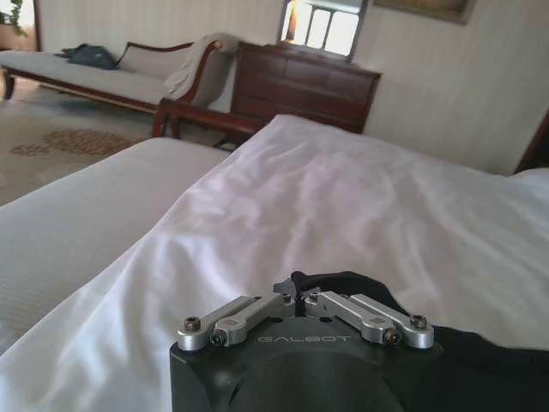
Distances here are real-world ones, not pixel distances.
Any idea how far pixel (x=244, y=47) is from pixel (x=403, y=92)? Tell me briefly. ~1.45 meters
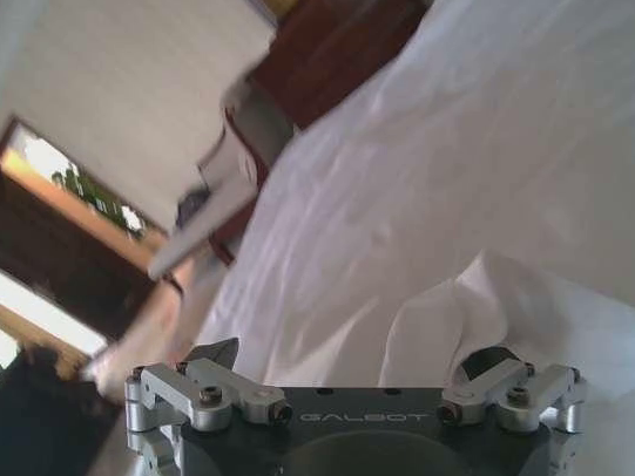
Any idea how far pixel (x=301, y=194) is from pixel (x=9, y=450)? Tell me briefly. ~2.72 meters
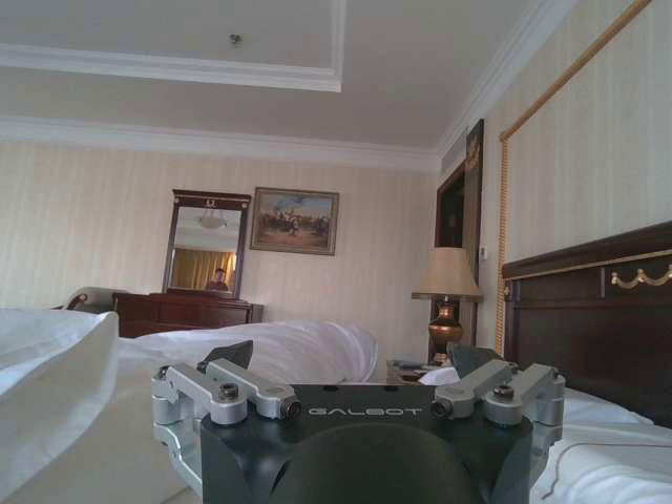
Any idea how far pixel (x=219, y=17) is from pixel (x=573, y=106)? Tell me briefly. ~2.01 meters
